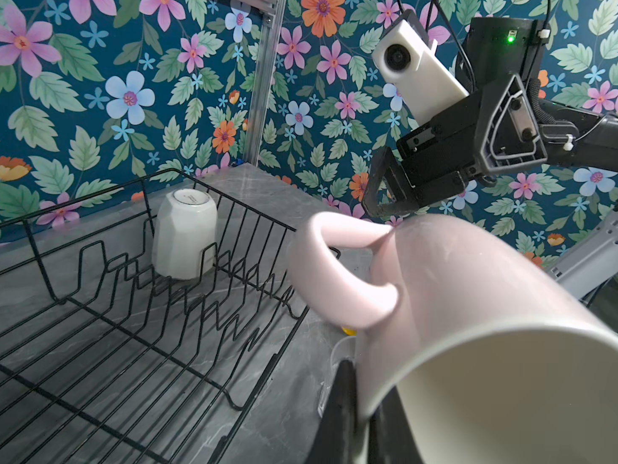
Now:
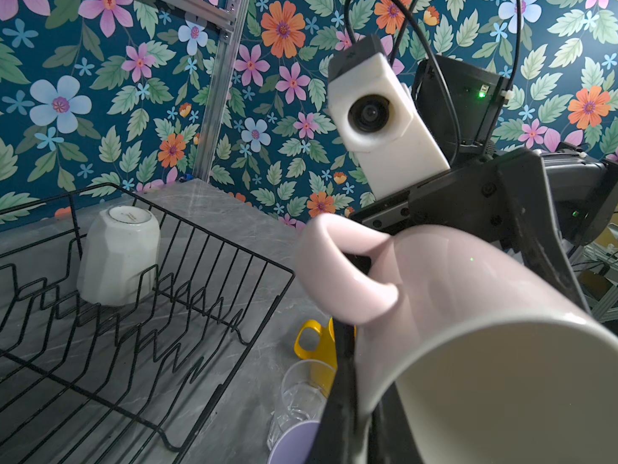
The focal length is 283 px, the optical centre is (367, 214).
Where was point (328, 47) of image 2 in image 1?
[368, 21]
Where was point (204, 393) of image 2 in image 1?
[261, 361]
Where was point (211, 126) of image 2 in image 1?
[257, 111]
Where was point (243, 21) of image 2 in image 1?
[284, 2]
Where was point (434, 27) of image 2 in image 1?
out of view
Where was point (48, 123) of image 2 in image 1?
[121, 115]
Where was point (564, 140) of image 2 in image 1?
out of view
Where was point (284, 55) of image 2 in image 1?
[325, 34]
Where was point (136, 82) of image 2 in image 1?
[191, 72]
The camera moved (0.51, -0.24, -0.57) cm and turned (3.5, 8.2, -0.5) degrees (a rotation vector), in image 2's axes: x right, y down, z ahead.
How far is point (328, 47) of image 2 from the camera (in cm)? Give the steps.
Match in image 1: (368, 21)
Lens distortion: small, but non-square pixels can throw off triangulation
Depth by eye: about 70.5 cm
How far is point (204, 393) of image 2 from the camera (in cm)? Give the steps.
Match in image 1: (261, 361)
Lens distortion: small, but non-square pixels can throw off triangulation
Depth by eye: about 37.1 cm
